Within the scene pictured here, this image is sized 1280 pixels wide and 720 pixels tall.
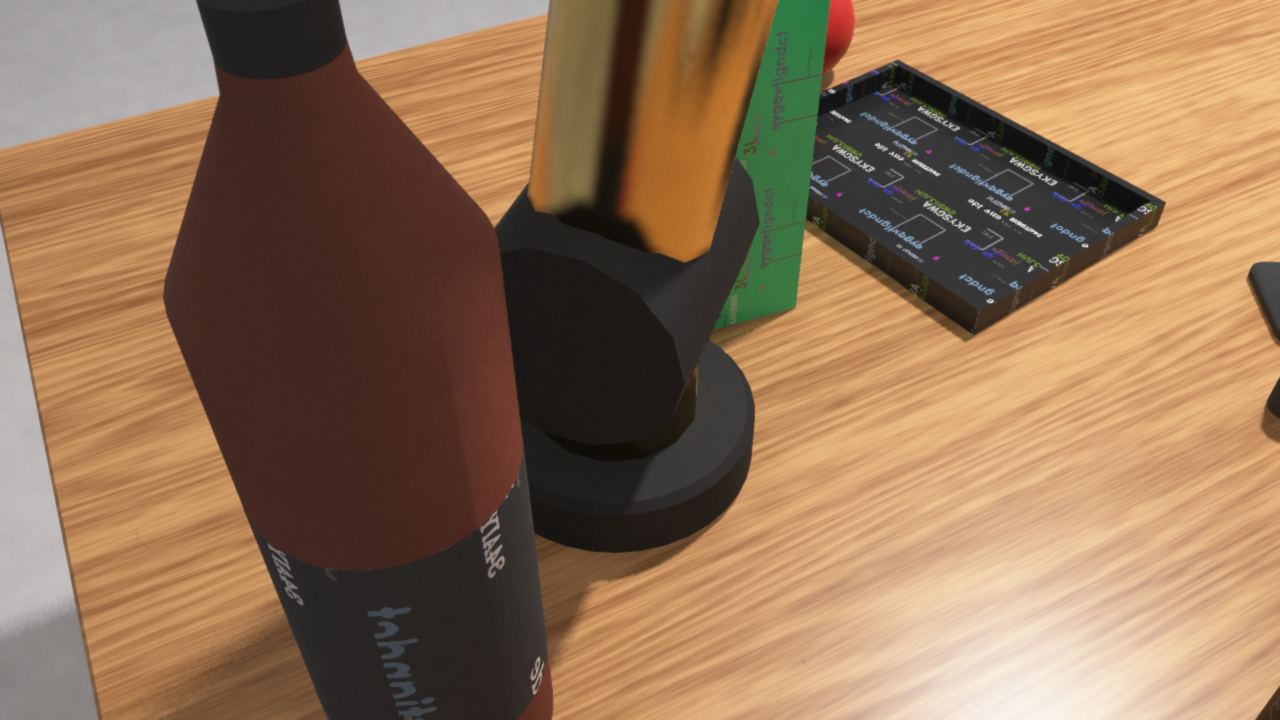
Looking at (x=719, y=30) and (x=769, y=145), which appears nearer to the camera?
(x=719, y=30)

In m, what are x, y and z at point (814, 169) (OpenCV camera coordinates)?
(0.115, -0.126, 0.737)

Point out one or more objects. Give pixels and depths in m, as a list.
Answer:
- bottle [359, 379]: 0.271 m

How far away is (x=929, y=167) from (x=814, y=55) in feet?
0.773

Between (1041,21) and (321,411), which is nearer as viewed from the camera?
(321,411)

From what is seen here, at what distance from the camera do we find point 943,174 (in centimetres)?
73.1

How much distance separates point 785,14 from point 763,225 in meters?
0.118

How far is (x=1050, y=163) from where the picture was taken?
73.2cm

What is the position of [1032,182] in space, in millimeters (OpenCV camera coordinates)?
(254, -115, 723)

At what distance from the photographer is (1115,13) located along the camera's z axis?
0.900 m

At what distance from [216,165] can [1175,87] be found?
0.755 metres

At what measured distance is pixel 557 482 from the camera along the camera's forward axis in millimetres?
500

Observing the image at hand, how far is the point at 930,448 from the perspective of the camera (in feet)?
1.837

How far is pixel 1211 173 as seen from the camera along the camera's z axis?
734 mm

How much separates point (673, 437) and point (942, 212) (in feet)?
0.937

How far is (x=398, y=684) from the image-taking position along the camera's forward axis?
0.363 metres

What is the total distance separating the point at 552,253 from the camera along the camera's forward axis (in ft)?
1.348

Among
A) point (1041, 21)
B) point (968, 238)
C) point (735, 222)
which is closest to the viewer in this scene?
point (735, 222)
